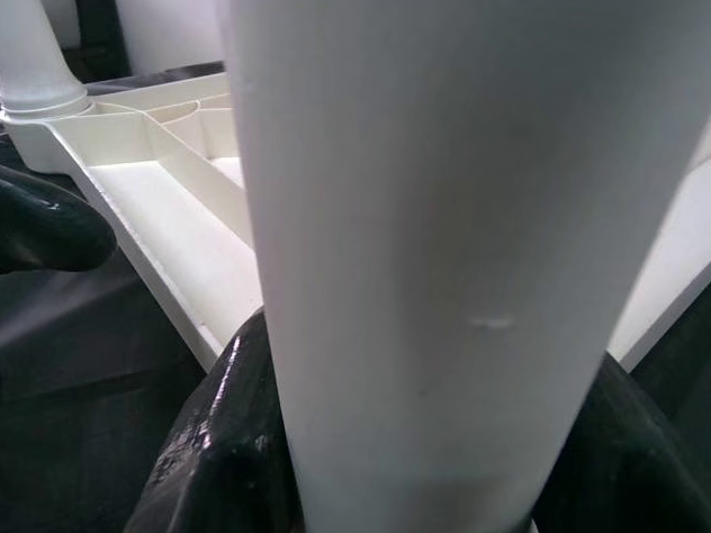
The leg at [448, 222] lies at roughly 4.7 cm from the camera.
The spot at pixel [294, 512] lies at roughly 6.3 cm from the camera.
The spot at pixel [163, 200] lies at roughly 25.1 cm from the camera.
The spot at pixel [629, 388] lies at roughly 6.1 cm from the camera.
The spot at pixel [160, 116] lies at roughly 29.9 cm from the camera.
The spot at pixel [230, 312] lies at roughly 16.5 cm from the camera.
